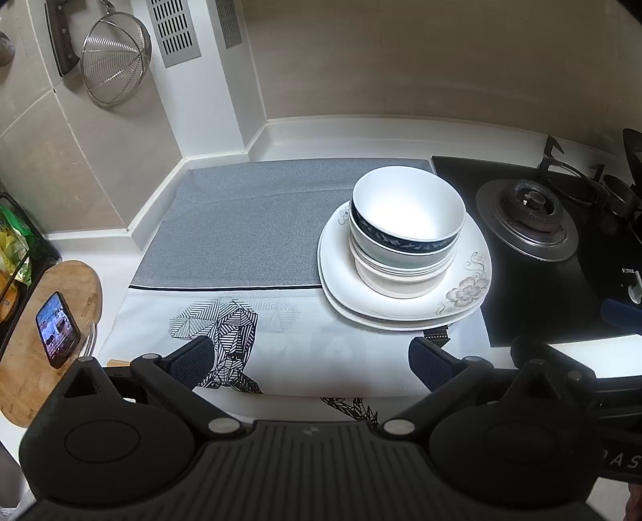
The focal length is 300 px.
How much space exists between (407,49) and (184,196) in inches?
19.23

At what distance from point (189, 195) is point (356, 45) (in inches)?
16.32

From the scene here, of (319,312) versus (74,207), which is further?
(74,207)

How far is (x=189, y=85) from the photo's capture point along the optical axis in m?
0.404

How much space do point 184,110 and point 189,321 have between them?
1.262 ft

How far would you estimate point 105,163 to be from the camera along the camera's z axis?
0.333 meters

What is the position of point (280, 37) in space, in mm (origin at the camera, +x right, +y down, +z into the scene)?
(-67, -440, 443)

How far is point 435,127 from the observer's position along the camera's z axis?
0.514 m

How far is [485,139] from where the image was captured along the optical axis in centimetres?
48.3

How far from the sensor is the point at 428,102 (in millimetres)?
511

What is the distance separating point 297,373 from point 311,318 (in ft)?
0.178

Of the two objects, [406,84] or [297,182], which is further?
[406,84]

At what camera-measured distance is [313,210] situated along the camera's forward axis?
1.176 ft

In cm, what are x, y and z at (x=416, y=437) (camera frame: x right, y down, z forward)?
(2.3, 3.9, 5.7)

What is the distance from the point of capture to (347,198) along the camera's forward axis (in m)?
0.367

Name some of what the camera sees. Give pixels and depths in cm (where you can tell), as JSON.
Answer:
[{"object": "phone", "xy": [59, 329]}, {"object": "black gas hob", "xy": [534, 223], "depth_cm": 29.6}, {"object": "wooden board", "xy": [36, 345]}, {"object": "strainer", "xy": [115, 60], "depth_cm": 27.8}]

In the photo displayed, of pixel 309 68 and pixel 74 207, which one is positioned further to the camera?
pixel 309 68

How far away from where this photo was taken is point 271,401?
23.0cm
